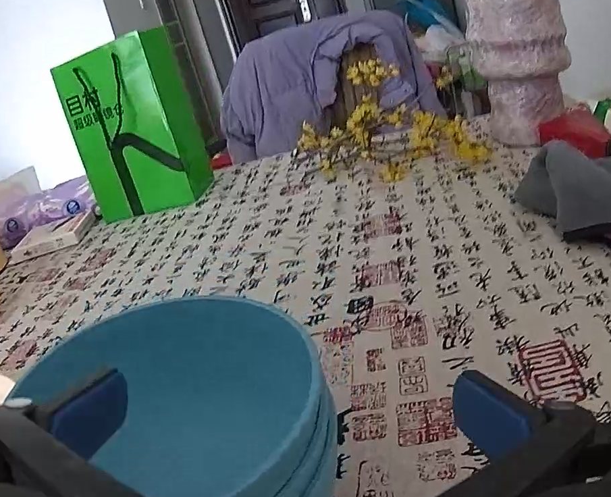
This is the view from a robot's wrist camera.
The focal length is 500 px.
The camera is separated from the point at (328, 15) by 4403 millimetres.
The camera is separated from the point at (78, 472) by 63 millimetres.
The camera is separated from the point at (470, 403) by 117 millimetres.
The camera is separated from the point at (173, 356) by 259 millimetres.
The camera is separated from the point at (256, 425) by 248 millimetres.
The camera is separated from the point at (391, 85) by 1151 millimetres.
